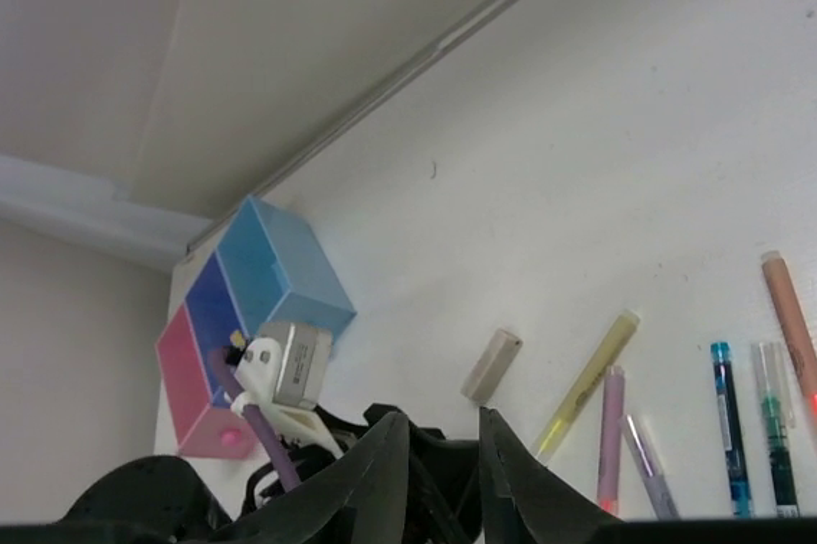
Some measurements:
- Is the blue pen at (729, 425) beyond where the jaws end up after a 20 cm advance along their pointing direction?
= no
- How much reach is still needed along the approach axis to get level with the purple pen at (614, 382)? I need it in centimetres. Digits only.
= 12.6
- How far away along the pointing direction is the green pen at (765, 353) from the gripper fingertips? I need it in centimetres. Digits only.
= 10.7
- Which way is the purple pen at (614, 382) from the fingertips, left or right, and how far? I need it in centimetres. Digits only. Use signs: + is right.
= 9.9
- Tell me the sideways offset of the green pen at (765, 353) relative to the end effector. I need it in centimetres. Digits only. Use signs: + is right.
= 16.5
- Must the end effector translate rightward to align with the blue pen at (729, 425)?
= yes
